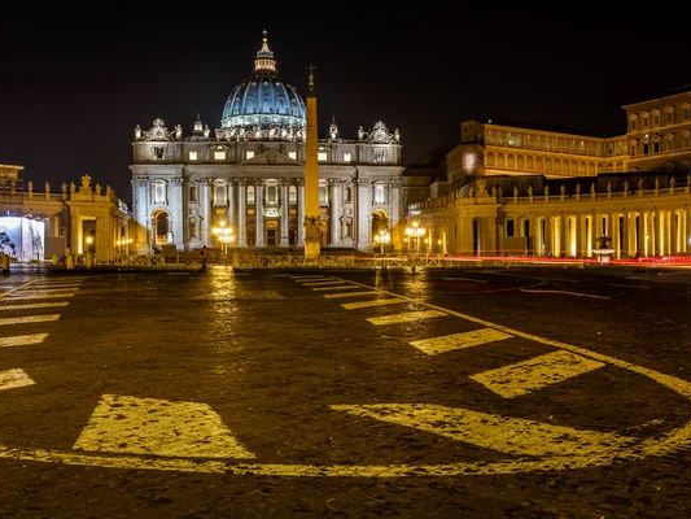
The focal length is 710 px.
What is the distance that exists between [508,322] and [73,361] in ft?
26.0

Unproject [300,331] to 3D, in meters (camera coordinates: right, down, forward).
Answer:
(-0.78, 1.24, 12.33)

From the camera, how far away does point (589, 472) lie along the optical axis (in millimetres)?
4806

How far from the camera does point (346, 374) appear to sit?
27.9 ft

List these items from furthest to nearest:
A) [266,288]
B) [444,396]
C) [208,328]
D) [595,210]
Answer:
[595,210] > [266,288] > [208,328] > [444,396]

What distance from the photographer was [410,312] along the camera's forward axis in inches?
612

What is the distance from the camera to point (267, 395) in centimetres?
739

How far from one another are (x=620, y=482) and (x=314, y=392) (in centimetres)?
357

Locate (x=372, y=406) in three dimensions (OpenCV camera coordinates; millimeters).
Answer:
(262, 1414, 6859)

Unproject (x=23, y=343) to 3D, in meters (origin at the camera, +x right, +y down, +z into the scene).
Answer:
(-4.91, 1.28, 11.03)

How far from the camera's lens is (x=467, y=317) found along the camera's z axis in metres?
14.5

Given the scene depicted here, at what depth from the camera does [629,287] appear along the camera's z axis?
80.1 feet

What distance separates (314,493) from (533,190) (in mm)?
77312

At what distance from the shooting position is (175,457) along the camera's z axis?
5.20m

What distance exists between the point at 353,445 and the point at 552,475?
152 cm

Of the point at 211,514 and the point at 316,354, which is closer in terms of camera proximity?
the point at 211,514

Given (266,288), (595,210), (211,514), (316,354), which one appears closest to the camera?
(211,514)

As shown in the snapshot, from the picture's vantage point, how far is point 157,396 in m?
7.34

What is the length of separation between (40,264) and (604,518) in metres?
56.6

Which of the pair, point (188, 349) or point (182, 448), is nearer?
point (182, 448)

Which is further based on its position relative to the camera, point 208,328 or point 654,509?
point 208,328

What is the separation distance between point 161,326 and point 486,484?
9.68 m

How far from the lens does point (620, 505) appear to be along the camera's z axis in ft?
13.9
